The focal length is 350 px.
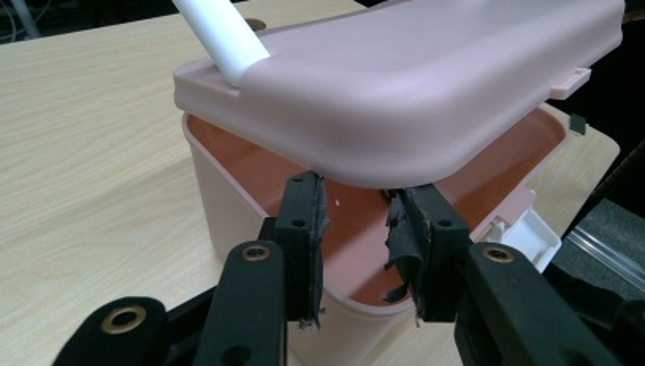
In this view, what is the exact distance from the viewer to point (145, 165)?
1.070ft

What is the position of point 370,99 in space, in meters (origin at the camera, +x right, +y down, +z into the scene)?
(0.012, -0.021, 0.088)

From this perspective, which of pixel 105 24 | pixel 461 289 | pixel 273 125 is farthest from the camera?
pixel 105 24

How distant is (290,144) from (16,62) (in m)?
0.47

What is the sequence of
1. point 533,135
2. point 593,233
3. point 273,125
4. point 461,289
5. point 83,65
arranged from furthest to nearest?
point 593,233 → point 83,65 → point 533,135 → point 273,125 → point 461,289

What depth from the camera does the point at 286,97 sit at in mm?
107

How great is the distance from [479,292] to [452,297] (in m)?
0.02

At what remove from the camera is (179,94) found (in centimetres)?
18.9

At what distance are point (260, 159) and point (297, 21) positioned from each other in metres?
0.41

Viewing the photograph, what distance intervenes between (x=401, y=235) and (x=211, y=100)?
12.0 centimetres

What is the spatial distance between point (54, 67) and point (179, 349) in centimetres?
48.6

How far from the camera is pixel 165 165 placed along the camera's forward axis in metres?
0.33

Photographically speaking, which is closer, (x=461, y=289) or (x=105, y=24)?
(x=461, y=289)

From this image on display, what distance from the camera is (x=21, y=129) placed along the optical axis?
0.34 m

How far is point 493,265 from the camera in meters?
0.07

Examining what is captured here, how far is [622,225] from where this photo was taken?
3.872 ft

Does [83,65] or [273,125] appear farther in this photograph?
[83,65]

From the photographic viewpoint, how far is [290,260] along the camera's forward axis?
0.249 ft

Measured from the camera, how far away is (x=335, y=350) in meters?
0.17

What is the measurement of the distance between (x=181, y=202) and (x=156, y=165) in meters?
0.05

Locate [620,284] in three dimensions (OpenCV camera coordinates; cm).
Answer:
(93.1, 31.7, 105.5)

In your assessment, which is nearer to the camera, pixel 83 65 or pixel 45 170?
pixel 45 170

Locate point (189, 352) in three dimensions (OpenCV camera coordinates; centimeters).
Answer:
(-2.4, 3.1, 6.2)
